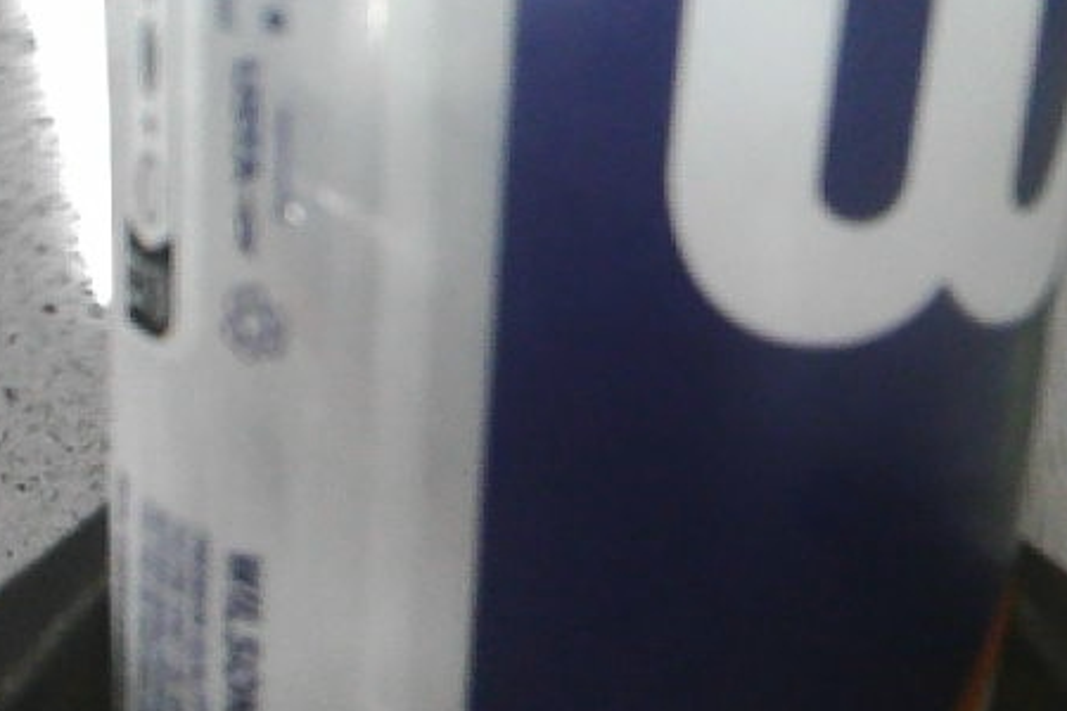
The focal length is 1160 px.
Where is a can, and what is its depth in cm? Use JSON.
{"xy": [608, 36], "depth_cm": 6.2}
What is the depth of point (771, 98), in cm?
6.4
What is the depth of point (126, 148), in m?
0.076
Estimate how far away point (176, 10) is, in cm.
7.0
